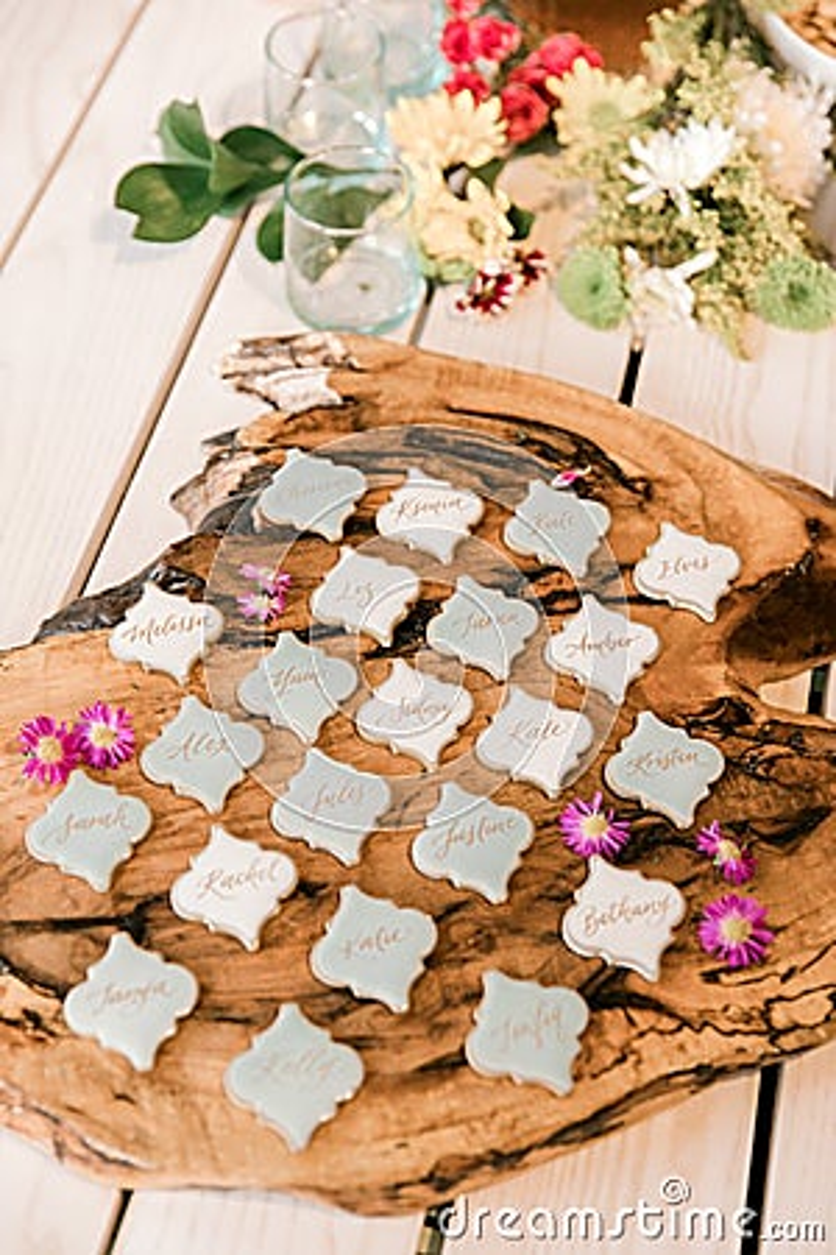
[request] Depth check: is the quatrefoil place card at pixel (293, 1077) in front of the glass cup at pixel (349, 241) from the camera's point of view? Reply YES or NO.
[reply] YES
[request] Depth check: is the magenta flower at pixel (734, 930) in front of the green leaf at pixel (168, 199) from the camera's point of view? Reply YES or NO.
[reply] YES
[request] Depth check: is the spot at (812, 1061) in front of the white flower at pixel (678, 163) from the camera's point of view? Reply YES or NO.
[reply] YES
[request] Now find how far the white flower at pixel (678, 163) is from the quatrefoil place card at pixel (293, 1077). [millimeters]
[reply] 556 mm
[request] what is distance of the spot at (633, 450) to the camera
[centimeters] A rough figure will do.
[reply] 134 cm
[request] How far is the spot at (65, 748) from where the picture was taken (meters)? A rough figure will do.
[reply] 1.21 m
